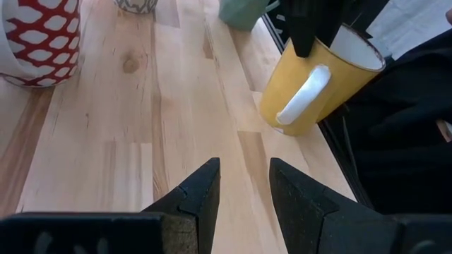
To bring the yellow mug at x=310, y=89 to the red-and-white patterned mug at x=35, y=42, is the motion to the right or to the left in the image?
left
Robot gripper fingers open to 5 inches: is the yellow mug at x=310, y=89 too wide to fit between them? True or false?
false
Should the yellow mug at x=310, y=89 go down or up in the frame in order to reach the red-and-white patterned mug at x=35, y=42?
up
